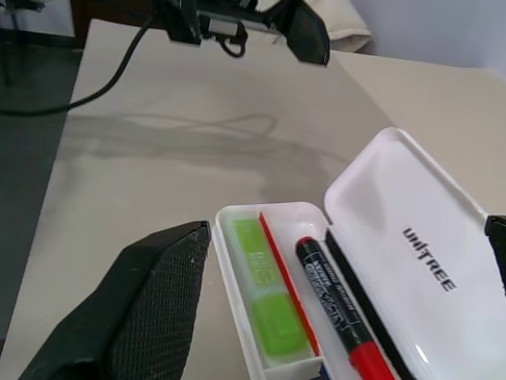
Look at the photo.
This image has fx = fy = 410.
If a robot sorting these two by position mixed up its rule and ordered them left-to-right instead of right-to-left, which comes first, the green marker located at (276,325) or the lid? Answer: the green marker
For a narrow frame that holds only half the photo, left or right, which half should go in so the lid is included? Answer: right
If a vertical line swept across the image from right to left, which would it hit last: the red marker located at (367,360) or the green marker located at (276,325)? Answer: the green marker
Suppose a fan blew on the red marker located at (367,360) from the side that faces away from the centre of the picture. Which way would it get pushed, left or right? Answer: left
